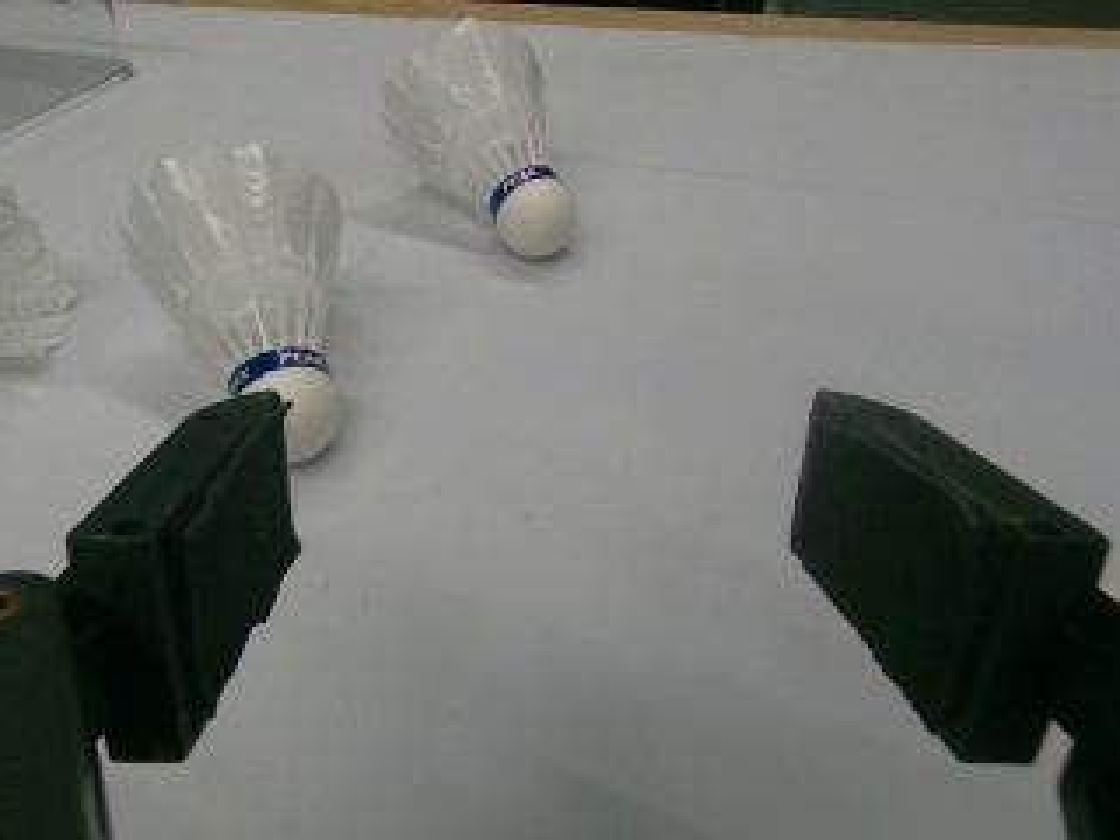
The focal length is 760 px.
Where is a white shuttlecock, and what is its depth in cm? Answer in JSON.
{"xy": [232, 218], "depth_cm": 19.5}
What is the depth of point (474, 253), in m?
0.261
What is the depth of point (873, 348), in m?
0.210
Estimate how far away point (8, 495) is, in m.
0.198
